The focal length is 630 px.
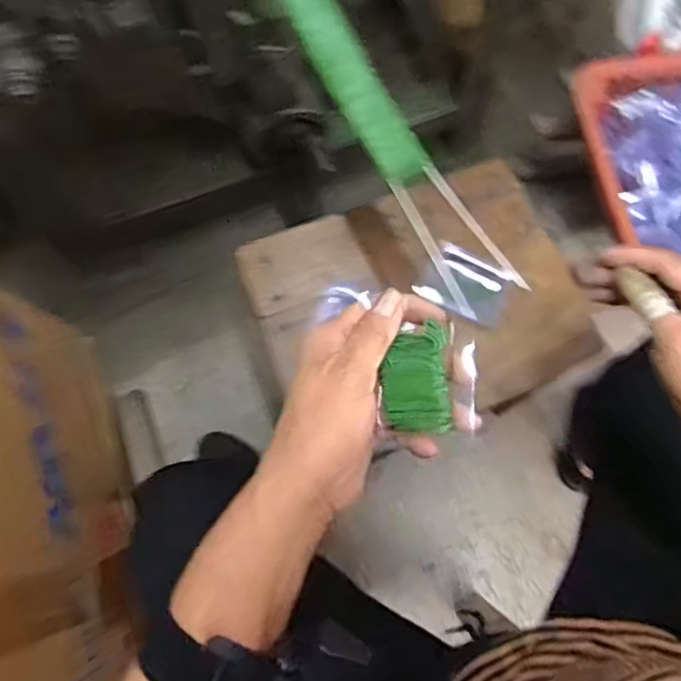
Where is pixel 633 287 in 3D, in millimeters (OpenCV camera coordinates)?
(193, -36, 389)

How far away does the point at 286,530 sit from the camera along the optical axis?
1.043 ft

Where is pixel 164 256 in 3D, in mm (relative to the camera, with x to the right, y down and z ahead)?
(-279, -150, 1065)

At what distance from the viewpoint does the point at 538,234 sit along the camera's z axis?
0.667 m

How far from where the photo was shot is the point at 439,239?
0.645m

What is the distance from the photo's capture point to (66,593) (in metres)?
0.613

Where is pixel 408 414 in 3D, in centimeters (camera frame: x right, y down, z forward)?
(4.0, 3.6, 35.3)

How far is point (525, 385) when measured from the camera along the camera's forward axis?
0.624 metres

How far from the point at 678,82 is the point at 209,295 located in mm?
836

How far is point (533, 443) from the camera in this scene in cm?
105.9

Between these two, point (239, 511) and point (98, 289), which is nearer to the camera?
point (239, 511)

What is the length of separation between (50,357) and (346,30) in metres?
0.462

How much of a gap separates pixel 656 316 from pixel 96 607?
1.800ft

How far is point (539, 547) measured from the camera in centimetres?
104.4

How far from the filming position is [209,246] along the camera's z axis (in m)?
1.088

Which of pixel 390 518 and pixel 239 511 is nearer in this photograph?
pixel 239 511

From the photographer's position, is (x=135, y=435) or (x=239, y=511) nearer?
(x=239, y=511)

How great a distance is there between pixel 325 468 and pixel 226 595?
66 mm

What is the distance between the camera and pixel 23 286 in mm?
1119

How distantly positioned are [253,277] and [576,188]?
27.97 inches

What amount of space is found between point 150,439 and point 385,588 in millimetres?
425
